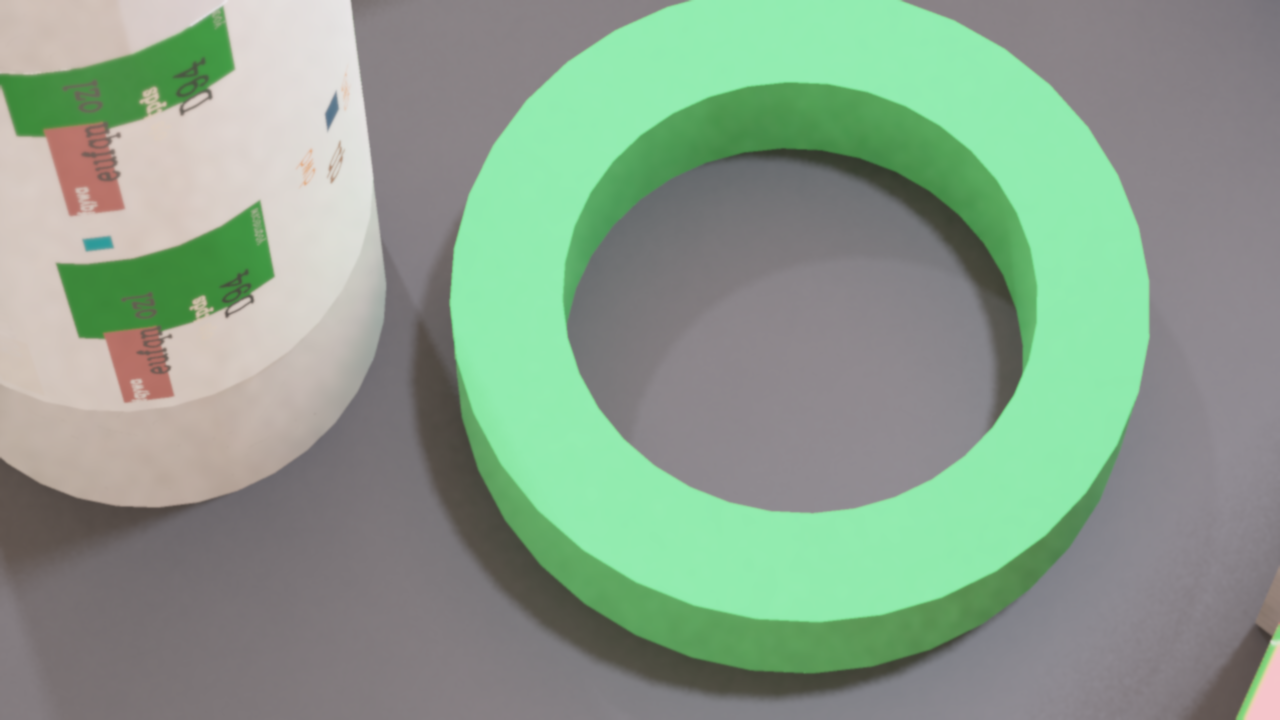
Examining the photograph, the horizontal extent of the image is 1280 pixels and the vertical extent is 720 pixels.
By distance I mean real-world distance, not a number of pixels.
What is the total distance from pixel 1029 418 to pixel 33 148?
6.96 inches

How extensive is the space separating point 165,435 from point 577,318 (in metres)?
0.077

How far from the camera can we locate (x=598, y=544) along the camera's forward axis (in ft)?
1.999

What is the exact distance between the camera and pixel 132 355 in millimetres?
582

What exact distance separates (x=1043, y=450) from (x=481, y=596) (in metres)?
0.093

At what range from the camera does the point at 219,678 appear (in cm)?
62.6

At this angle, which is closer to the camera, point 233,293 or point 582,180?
point 233,293

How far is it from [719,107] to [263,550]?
104mm

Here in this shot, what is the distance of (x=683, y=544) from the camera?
609 mm

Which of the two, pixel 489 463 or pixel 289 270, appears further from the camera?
pixel 489 463

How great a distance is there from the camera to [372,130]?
26.19 inches

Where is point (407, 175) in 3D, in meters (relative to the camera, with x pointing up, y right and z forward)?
(0.031, -0.039, 0.662)

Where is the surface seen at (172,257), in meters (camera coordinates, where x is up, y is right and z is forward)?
(0.015, -0.066, 0.556)

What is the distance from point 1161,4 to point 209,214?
200 mm

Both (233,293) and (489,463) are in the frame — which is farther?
(489,463)

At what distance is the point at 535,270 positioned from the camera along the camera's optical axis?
24.73 inches

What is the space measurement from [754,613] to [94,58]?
0.157 m

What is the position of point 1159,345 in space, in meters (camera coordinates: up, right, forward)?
(0.002, 0.086, 0.650)

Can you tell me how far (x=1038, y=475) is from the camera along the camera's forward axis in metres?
0.614

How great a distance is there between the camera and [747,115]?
2.137 ft

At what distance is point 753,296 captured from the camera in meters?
0.653
